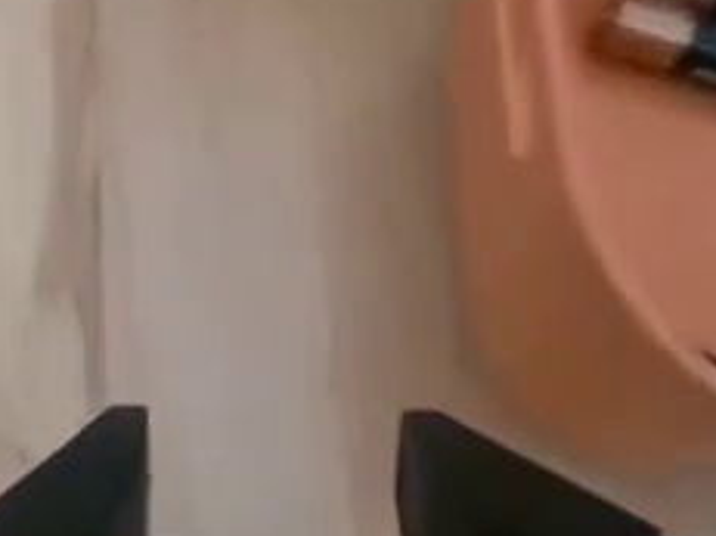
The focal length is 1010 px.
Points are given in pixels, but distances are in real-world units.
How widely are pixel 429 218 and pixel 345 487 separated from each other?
59mm

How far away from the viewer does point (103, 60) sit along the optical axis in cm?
21.1

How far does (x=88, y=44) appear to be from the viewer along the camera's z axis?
21.2 centimetres

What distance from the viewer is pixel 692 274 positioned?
0.724 feet

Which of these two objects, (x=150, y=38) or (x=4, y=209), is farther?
(x=150, y=38)

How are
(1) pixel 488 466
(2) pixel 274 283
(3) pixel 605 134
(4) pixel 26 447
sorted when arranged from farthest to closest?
1. (3) pixel 605 134
2. (2) pixel 274 283
3. (4) pixel 26 447
4. (1) pixel 488 466

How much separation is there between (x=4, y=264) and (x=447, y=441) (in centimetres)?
12.1

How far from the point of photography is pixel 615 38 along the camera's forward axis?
0.757ft

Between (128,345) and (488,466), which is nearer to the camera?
(488,466)

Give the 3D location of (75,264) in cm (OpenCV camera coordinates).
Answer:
(-5.6, -0.1, 19.3)

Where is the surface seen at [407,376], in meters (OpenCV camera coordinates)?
(0.008, 0.021, 0.201)

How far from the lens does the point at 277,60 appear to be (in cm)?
22.1

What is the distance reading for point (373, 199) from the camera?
0.21 meters

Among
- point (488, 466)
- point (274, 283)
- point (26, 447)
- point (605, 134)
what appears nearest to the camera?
point (488, 466)

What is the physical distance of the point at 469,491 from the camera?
8.8cm

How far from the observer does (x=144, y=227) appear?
200 millimetres

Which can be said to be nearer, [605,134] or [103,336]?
[103,336]

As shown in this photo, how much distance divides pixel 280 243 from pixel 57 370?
0.170 ft

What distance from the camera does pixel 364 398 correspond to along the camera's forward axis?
19.7cm

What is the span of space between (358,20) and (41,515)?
0.17 meters

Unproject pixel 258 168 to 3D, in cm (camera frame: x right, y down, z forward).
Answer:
(-2.2, -2.1, 21.0)
